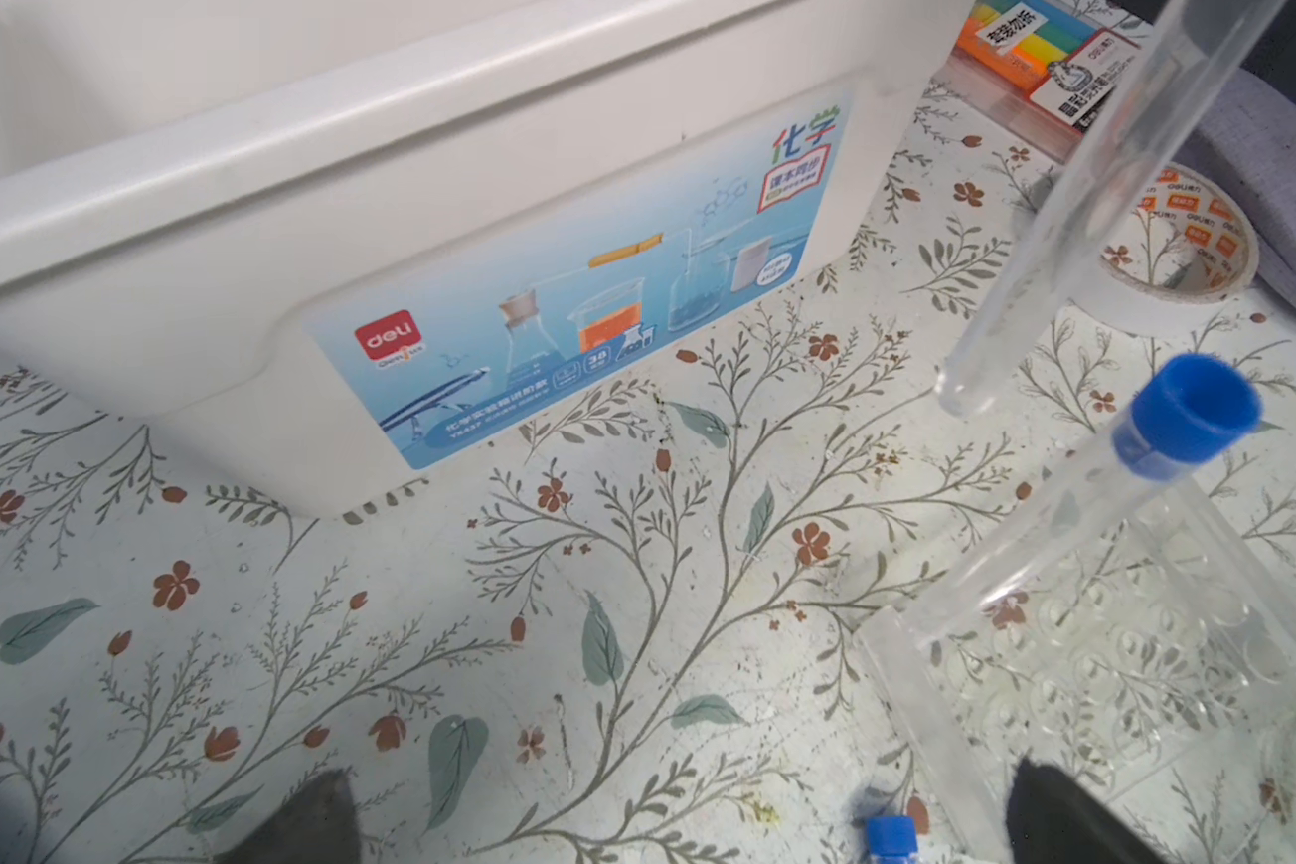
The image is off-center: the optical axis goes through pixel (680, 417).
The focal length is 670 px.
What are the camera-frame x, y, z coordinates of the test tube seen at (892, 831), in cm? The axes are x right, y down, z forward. (6.6, 12.1, 21.3)
